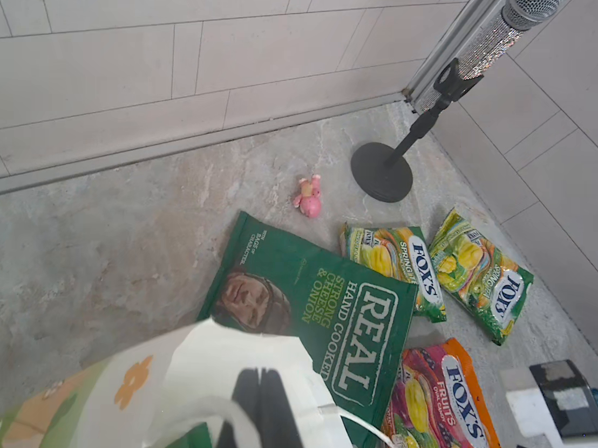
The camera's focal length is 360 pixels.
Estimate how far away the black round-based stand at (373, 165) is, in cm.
61.8
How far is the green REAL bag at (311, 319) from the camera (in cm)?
45.0
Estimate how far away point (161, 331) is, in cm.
44.3
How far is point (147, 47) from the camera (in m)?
0.458
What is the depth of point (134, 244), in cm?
48.9
